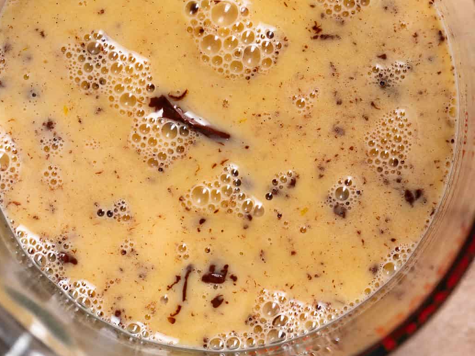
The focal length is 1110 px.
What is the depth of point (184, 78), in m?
0.29
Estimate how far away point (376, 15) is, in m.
0.29
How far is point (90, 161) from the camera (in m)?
0.29
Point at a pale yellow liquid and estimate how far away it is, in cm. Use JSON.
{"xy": [242, 94], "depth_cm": 29.0}
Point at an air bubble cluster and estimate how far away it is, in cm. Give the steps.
Pixel: (274, 322)
Edges: (205, 343), (342, 310)
Apparent size = √((342 - 205)² + (343 - 310)²) = 141 px
True size ≈ 3.7 cm
Distance from the camera = focal length × true size / apparent size = 1110 × 3.7 / 141 = 29.1 cm
